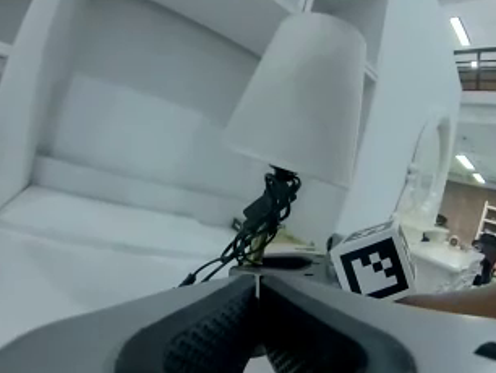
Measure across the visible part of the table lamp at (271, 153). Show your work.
Actual size ≈ 12.8 cm
Edge pixels: (225, 141), (350, 176)
Size in the image = √((350 − 225)² + (176 − 141)²) = 130 px
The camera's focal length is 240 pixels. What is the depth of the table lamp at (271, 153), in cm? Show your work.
Depth = focal length × actual size / size in the image = 240 × 12.8 / 130 = 23.6 cm
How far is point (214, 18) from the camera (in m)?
0.53
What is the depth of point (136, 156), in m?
0.56
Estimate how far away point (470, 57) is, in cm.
326.9
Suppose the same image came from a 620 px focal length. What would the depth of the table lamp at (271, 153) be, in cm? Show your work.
Depth = focal length × actual size / size in the image = 620 × 12.8 / 130 = 61.0 cm
